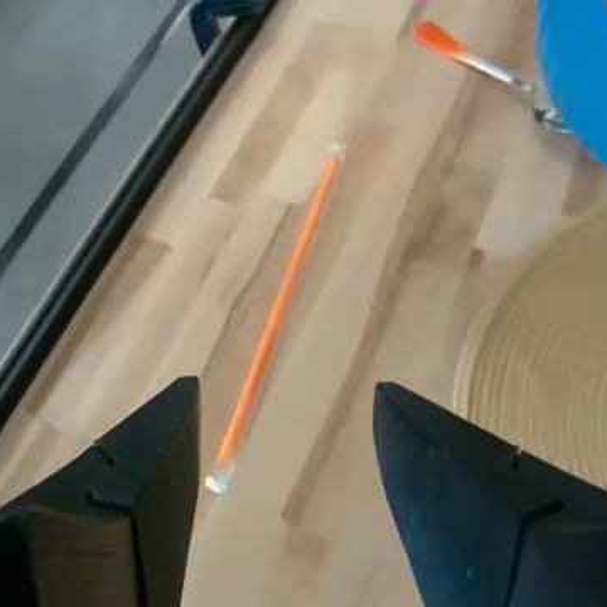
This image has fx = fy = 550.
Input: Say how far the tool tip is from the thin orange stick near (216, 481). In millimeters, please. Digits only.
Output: 267
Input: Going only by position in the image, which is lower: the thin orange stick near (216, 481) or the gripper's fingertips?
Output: the thin orange stick near (216, 481)
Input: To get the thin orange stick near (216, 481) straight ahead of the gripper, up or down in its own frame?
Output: down
